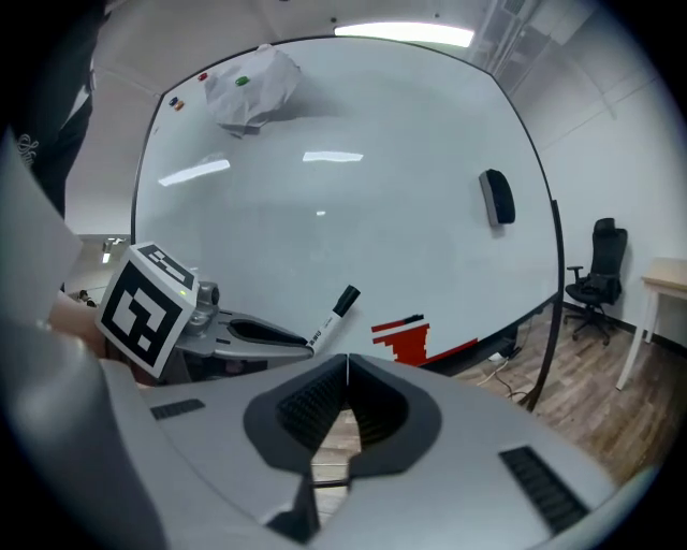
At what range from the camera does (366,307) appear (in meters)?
0.253

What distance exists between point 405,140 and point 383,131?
43 millimetres

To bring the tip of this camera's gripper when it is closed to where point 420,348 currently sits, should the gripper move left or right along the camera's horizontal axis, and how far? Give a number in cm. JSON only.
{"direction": "right", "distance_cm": 14.4}

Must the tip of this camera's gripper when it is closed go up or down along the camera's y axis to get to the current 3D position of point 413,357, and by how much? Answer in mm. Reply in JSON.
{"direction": "down", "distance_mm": 98}

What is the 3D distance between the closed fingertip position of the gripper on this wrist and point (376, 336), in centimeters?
17.0

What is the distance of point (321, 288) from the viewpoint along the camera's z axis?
246 millimetres

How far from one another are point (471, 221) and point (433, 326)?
0.705 feet

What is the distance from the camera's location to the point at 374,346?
0.849 feet

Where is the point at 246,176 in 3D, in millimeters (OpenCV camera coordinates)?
(-167, -165, 222)

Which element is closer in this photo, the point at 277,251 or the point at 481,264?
the point at 277,251

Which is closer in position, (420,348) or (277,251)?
(277,251)

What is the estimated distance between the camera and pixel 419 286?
0.259 metres

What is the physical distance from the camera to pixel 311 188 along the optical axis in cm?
23.4

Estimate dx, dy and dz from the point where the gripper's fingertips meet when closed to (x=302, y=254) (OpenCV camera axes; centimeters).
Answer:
(-5.9, -8.5, 13.3)

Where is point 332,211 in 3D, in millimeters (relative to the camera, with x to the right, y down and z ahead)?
(-21, -99, 239)

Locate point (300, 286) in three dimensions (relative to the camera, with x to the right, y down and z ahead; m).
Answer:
(-0.070, 0.017, 0.243)

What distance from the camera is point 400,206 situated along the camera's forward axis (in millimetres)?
247

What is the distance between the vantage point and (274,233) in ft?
0.767

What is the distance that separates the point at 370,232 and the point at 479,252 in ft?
0.745

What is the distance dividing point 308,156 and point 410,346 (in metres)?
0.371

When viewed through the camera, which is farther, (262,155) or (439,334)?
(439,334)

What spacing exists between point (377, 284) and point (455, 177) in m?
0.262

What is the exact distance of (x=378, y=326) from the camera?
25.7cm

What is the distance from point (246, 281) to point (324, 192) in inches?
7.41

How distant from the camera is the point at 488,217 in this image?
0.263 m
